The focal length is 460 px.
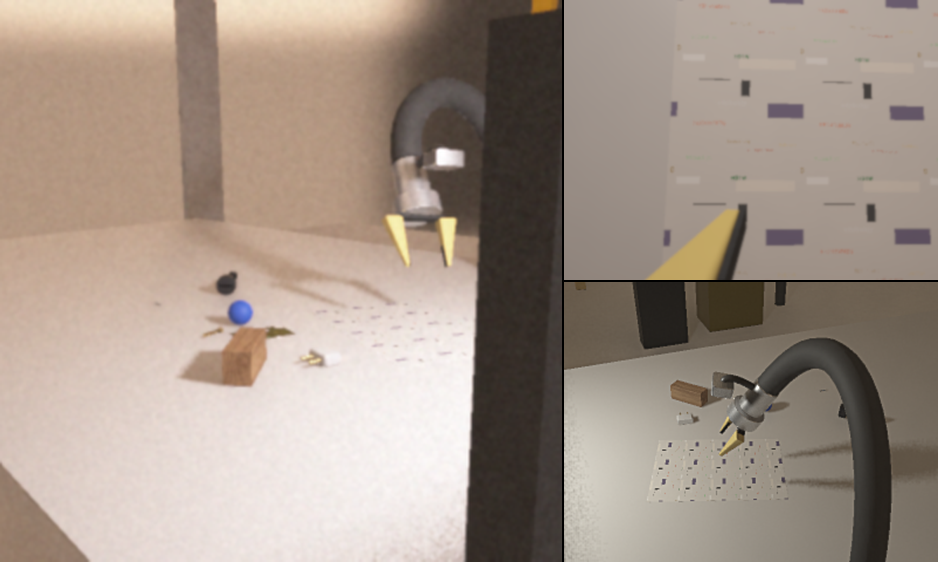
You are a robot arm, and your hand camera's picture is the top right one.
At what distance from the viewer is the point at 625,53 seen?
253mm

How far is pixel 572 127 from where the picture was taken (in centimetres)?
24.6

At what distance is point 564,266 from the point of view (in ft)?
0.76

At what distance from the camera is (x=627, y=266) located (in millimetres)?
231

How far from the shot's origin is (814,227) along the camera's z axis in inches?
9.06

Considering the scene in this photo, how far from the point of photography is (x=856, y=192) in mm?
232

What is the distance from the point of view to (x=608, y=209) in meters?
0.24

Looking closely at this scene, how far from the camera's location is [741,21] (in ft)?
0.83
